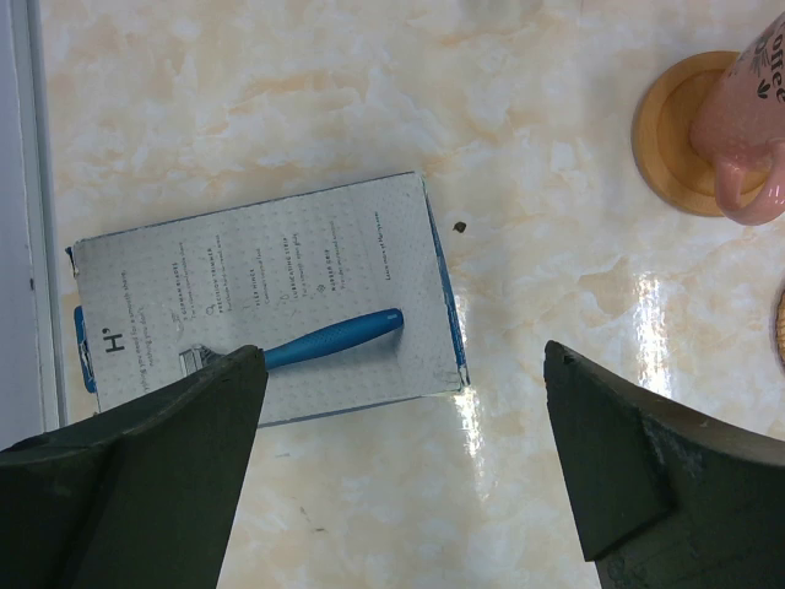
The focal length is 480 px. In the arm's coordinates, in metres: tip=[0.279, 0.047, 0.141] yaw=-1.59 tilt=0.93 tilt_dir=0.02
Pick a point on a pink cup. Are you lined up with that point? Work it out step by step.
Pink cup: pixel (737, 134)
Spot straight below the gripper: (413, 343)
Gap right in the image ≈ 0.149 m
Gap up in the image ≈ 0.096 m
Image right, in the arm's axes = (cos(yaw), sin(yaw)) = (cos(-1.59), sin(-1.59)) = (-0.019, -1.000)
Image up, in the arm's axes = (-sin(yaw), cos(yaw)) = (1.000, -0.019)
Move = gap right × image right + gap up × image up = 0.149 × (-0.019, -1.000) + 0.096 × (1.000, -0.019) = (0.093, -0.151) m
New position = tip + move = (0.279, 0.047) + (0.093, -0.151) = (0.372, -0.104) m
Distance to move = √(0.093² + (-0.151)²) = 0.177 m
Lined up (within 0.02 m)? 0.177 ≥ 0.02, so no
